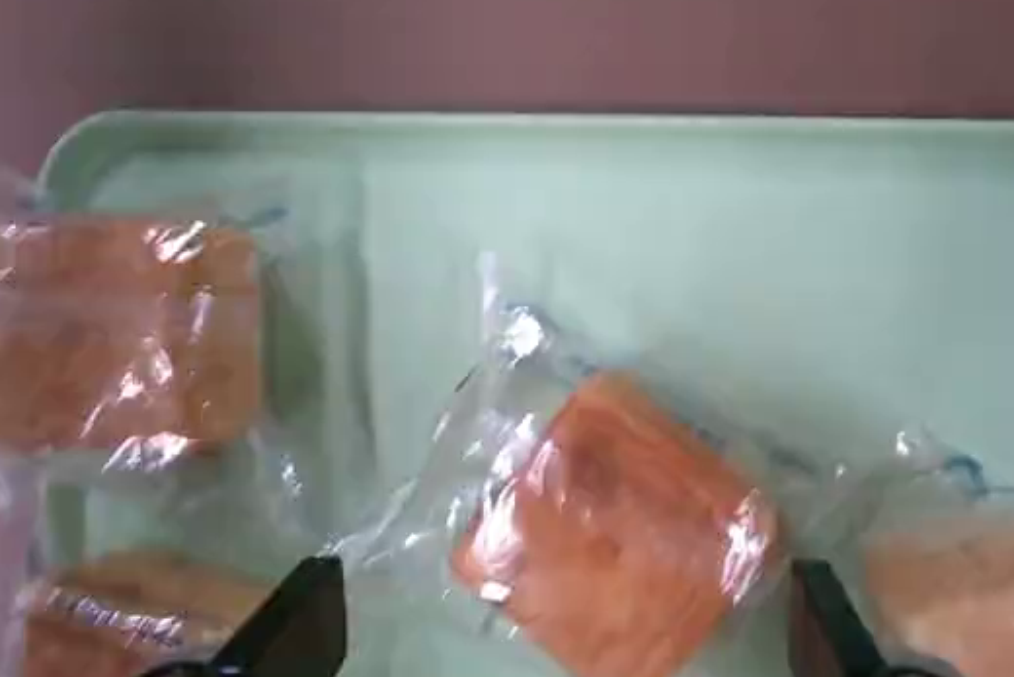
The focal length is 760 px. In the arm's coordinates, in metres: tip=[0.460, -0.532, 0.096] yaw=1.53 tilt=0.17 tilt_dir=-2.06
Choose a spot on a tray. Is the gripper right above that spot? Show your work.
Tray: pixel (845, 276)
Spot straight below the gripper: (613, 498)
Offset right in the image ~ 0.067 m
Offset up in the image ~ 0.062 m
Image right, in the arm's axes = (cos(yaw), sin(yaw)) = (cos(1.53), sin(1.53)) = (0.041, 0.999)
Image up, in the arm's axes = (-sin(yaw), cos(yaw)) = (-0.999, 0.041)
Move = offset right * image right + offset up * image up = 0.067 * (0.041, 0.999) + 0.062 * (-0.999, 0.041) = (-0.059, 0.069) m
New position = tip + move = (0.460, -0.532) + (-0.059, 0.069) = (0.401, -0.463) m
Distance to move = sqrt((-0.059)**2 + 0.069**2) = 0.091 m
Lined up (within 0.02 m)? 0.091 >= 0.02, so no
